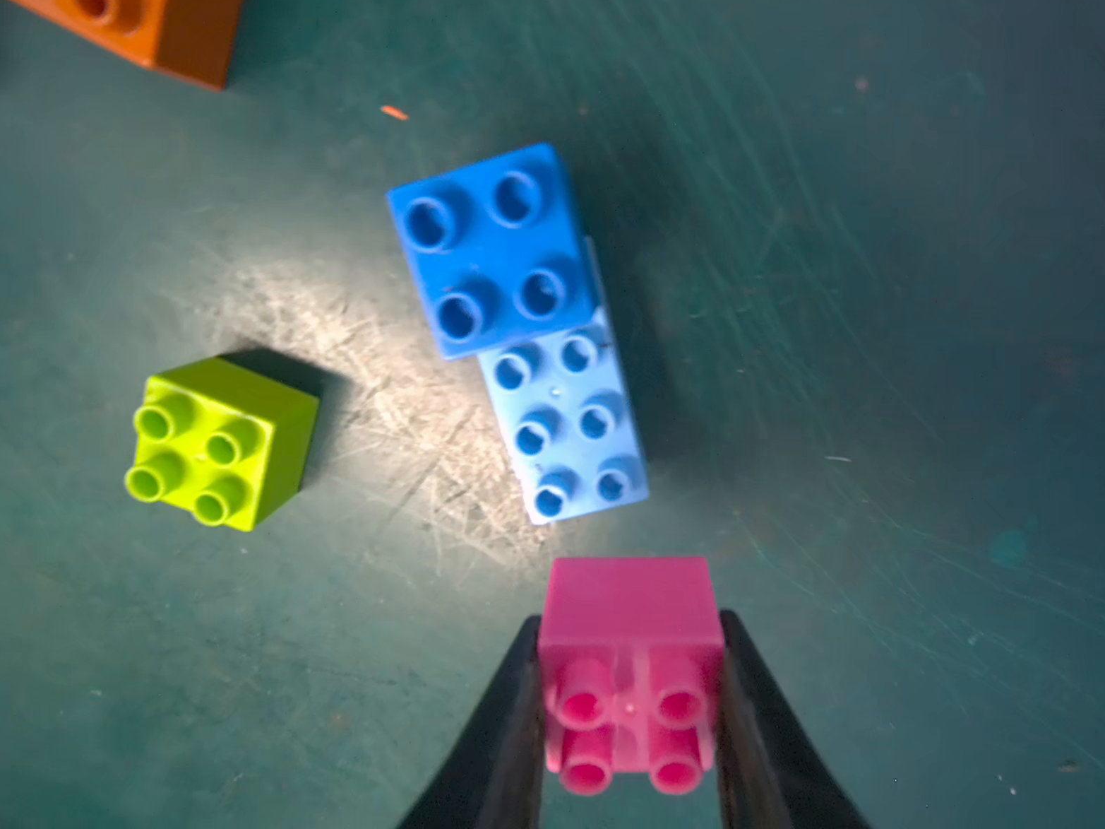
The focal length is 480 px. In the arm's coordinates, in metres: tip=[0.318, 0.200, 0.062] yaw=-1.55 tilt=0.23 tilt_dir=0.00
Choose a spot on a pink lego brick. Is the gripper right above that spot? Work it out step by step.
Pink lego brick: at (632, 663)
Spot straight below the gripper: (641, 668)
Offset right in the picture: about -0.003 m
Offset up in the picture: about 0.014 m
Picture right, in the arm's axes = (cos(yaw), sin(yaw)) = (cos(-1.55), sin(-1.55)) = (0.021, -1.000)
Picture up, in the arm's axes = (-sin(yaw), cos(yaw)) = (1.000, 0.021)
Move = offset right * picture right + offset up * picture up = -0.003 * (0.021, -1.000) + 0.014 * (1.000, 0.021) = (0.014, 0.003) m
New position = tip + move = (0.318, 0.200) + (0.014, 0.003) = (0.332, 0.203) m
Length of the move = sqrt(0.014^2 + 0.003^2) = 0.014 m
Lined up (within 0.02 m)? 0.014 < 0.02, so yes
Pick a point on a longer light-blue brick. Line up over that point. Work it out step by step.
Longer light-blue brick: at (573, 428)
Spot straight below the gripper: (641, 668)
Offset right in the picture: about -0.016 m
Offset up in the picture: about 0.035 m
Picture right, in the arm's axes = (cos(yaw), sin(yaw)) = (cos(-1.55), sin(-1.55)) = (0.021, -1.000)
Picture up, in the arm's axes = (-sin(yaw), cos(yaw)) = (1.000, 0.021)
Move = offset right * picture right + offset up * picture up = -0.016 * (0.021, -1.000) + 0.035 * (1.000, 0.021) = (0.035, 0.017) m
New position = tip + move = (0.318, 0.200) + (0.035, 0.017) = (0.353, 0.217) m
Length of the move = sqrt(0.035^2 + 0.017^2) = 0.039 m
Lined up before moving (within 0.02 m)? 0.039 >= 0.02, so no
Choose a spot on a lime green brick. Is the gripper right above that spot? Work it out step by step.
Lime green brick: at (222, 439)
Spot straight below the gripper: (641, 668)
Offset right in the picture: about -0.105 m
Offset up in the picture: about 0.032 m
Picture right, in the arm's axes = (cos(yaw), sin(yaw)) = (cos(-1.55), sin(-1.55)) = (0.021, -1.000)
Picture up, in the arm's axes = (-sin(yaw), cos(yaw)) = (1.000, 0.021)
Move = offset right * picture right + offset up * picture up = -0.105 * (0.021, -1.000) + 0.032 * (1.000, 0.021) = (0.030, 0.106) m
New position = tip + move = (0.318, 0.200) + (0.030, 0.106) = (0.348, 0.306) m
Length of the move = sqrt(0.030^2 + 0.106^2) = 0.110 m
Lined up (within 0.02 m)? 0.110 >= 0.02, so no
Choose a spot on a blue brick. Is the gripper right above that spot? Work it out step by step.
Blue brick: at (488, 248)
Spot straight below the gripper: (641, 668)
Offset right in the picture: about -0.030 m
Offset up in the picture: about 0.075 m
Picture right, in the arm's axes = (cos(yaw), sin(yaw)) = (cos(-1.55), sin(-1.55)) = (0.021, -1.000)
Picture up, in the arm's axes = (-sin(yaw), cos(yaw)) = (1.000, 0.021)
Move = offset right * picture right + offset up * picture up = -0.030 * (0.021, -1.000) + 0.075 * (1.000, 0.021) = (0.074, 0.032) m
New position = tip + move = (0.318, 0.200) + (0.074, 0.032) = (0.392, 0.232) m
Length of the move = sqrt(0.074^2 + 0.032^2) = 0.081 m
Lined up (within 0.02 m)? 0.081 >= 0.02, so no
